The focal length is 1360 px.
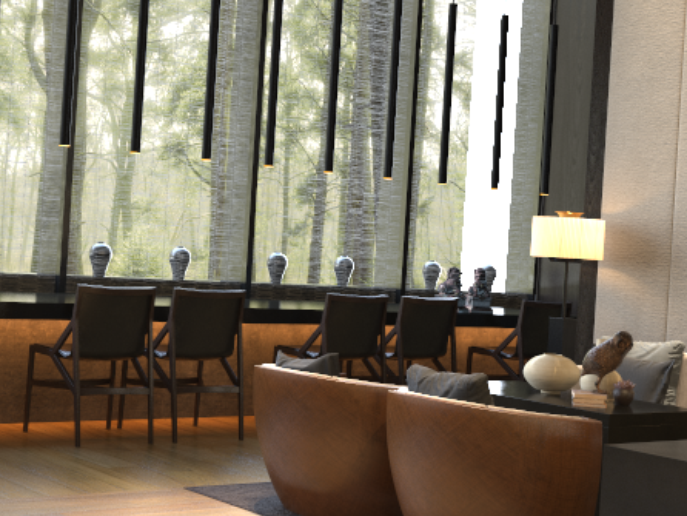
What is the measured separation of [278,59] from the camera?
8610 millimetres

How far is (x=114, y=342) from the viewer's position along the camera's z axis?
7.13 m

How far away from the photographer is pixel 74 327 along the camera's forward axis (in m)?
6.95

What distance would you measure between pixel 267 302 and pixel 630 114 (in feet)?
9.42

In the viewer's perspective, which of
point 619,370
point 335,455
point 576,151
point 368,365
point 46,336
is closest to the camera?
point 335,455

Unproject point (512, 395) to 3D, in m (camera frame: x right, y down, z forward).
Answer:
(0.71, 0.58, 5.76)

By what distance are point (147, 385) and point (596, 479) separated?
310 centimetres

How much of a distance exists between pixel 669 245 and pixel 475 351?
96.3 inches

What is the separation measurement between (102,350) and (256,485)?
1418 millimetres

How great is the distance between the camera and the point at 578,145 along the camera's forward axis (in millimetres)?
11536

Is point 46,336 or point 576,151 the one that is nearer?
point 46,336

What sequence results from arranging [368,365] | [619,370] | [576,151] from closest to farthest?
[619,370]
[368,365]
[576,151]

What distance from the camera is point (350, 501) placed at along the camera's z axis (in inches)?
210

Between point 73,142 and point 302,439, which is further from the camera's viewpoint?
point 73,142

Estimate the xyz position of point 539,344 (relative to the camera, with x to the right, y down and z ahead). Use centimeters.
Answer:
(130, 57, 910)

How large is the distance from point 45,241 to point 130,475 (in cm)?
320

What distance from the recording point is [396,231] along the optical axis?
35.8 ft

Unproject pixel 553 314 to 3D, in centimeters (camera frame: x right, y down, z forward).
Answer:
(139, 38, 910)

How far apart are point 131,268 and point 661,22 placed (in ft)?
13.5

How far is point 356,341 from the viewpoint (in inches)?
320

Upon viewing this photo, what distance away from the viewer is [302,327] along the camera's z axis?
8.80 meters

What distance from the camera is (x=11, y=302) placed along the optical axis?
7181 mm
